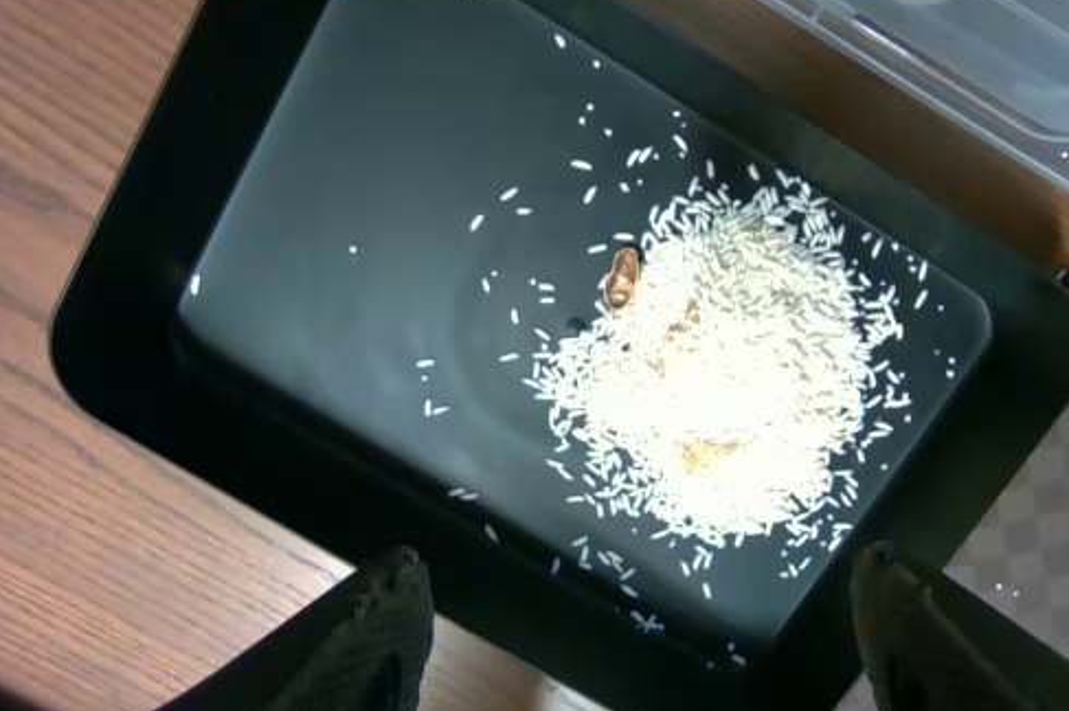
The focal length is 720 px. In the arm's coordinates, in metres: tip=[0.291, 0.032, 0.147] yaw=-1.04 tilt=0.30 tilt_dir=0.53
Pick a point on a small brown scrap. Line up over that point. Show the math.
Small brown scrap: pixel (620, 281)
Where the gripper would land: (632, 361)
Error right in the image ≈ -0.005 m
Error up in the image ≈ 0.027 m
Image right, in the arm's axes = (cos(yaw), sin(yaw)) = (cos(-1.04), sin(-1.04)) = (0.506, -0.862)
Image up, in the arm's axes = (-sin(yaw), cos(yaw)) = (0.862, 0.506)
Move = error right × image right + error up × image up = -0.005 × (0.506, -0.862) + 0.027 × (0.862, 0.506) = (0.021, 0.018) m
Target = tip + move = (0.291, 0.032) + (0.021, 0.018) = (0.312, 0.050) m
Length of the move = √(0.021² + 0.018²) = 0.028 m
Lined up to begin with (within 0.02 m)? 0.028 ≥ 0.02, so no
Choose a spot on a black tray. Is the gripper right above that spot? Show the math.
Black tray: pixel (126, 310)
Where the gripper would land: (632, 361)
Error right in the image ≈ -0.167 m
Error up in the image ≈ 0.017 m
Image right, in the arm's axes = (cos(yaw), sin(yaw)) = (cos(-1.04), sin(-1.04)) = (0.506, -0.862)
Image up, in the arm's axes = (-sin(yaw), cos(yaw)) = (0.862, 0.506)
Move = error right × image right + error up × image up = -0.167 × (0.506, -0.862) + 0.017 × (0.862, 0.506) = (-0.070, 0.153) m
Target = tip + move = (0.291, 0.032) + (-0.070, 0.153) = (0.221, 0.185) m
Length of the move = √((-0.070)² + 0.153²) = 0.168 m
Lined up (within 0.02 m)? 0.168 ≥ 0.02, so no
